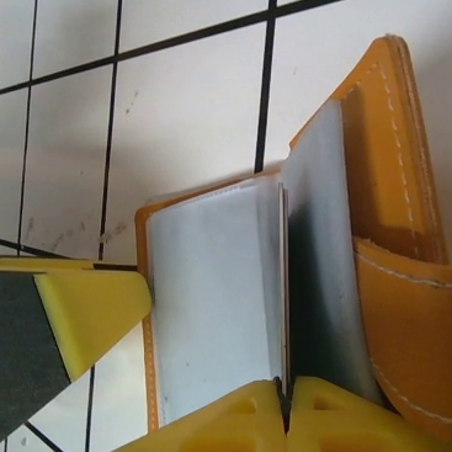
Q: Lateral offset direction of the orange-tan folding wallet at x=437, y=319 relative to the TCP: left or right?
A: Right.
